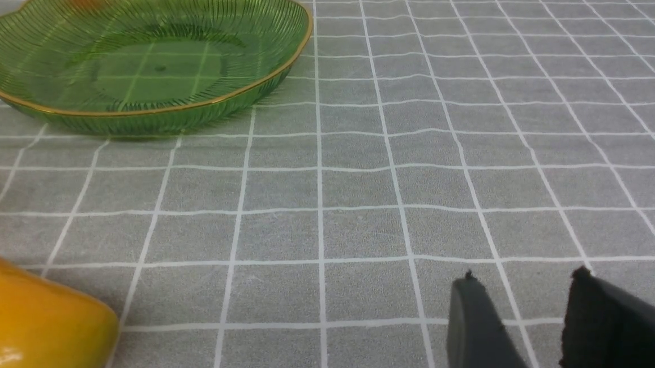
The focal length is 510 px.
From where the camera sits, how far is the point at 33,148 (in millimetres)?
361

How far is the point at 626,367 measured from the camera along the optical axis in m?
0.089

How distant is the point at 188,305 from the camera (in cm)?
26.5

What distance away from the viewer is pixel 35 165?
1.135 feet

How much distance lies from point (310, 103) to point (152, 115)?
127 mm

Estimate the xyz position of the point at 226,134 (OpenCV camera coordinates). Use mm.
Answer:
(-74, -36, 376)

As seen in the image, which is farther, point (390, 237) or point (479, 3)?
point (479, 3)

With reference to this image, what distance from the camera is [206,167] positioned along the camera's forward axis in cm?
34.9

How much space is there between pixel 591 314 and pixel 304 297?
18.3 centimetres

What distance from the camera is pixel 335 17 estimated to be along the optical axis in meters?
0.535

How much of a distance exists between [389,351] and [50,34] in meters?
0.394

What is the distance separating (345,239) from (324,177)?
5.7 cm

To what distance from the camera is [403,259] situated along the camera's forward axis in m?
0.290

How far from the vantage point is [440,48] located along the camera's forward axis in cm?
48.5

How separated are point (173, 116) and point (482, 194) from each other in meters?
0.209

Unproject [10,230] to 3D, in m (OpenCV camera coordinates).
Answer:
(-0.187, 0.027, 0.303)

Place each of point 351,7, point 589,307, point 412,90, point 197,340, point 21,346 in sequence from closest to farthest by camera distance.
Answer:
point 589,307 → point 21,346 → point 197,340 → point 412,90 → point 351,7

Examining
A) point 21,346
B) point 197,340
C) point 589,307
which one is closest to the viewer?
point 589,307

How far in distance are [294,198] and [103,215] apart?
0.116 m

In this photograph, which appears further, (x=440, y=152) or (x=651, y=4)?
(x=651, y=4)

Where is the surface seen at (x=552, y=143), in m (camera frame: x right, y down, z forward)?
(0.162, -0.029, 0.373)

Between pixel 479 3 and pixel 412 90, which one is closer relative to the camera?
pixel 412 90

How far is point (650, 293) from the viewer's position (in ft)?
0.899
